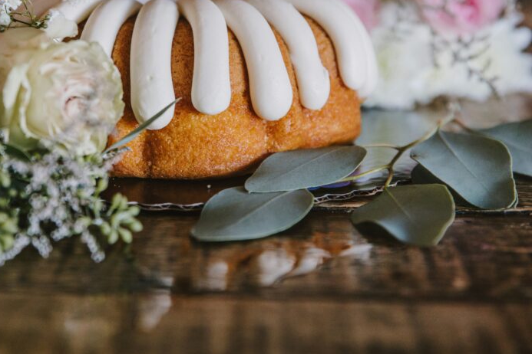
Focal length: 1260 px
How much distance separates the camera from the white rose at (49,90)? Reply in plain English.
Estimated at 606 mm.
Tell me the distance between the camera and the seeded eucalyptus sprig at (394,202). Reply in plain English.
About 649 mm from the camera.
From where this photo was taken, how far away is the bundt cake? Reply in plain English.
About 695 mm.
